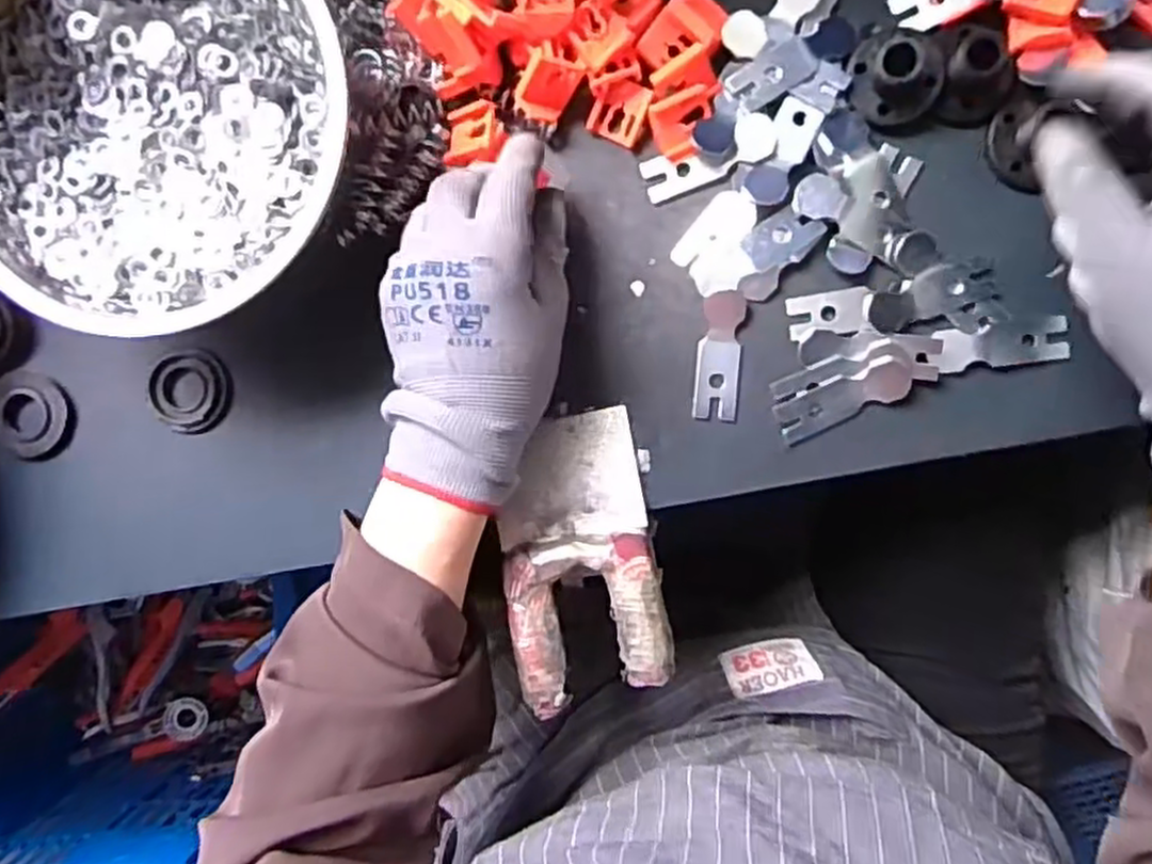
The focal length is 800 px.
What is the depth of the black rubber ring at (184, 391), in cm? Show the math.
Edge pixels: (191, 348), (191, 435)
Actual size ~ 4.5 cm
Size in pixels = 435 - 348 = 87 px
Depth = focal length * actual size / size in pixels = 800 * 4.5 / 87 = 41.4 cm
